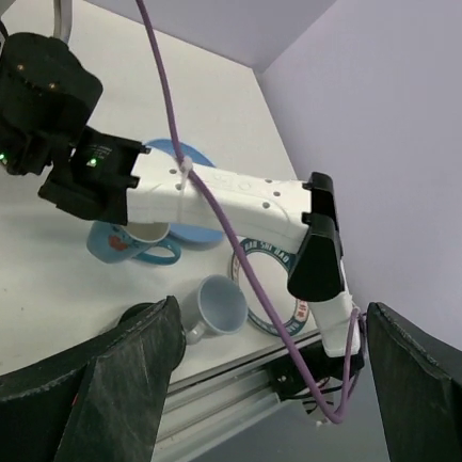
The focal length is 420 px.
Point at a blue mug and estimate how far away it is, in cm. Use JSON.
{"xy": [111, 242], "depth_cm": 52.2}
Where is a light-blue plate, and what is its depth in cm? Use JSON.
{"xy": [187, 234], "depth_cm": 70.0}
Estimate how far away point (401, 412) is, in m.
0.10
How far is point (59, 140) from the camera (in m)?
0.35
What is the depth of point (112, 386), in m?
0.10
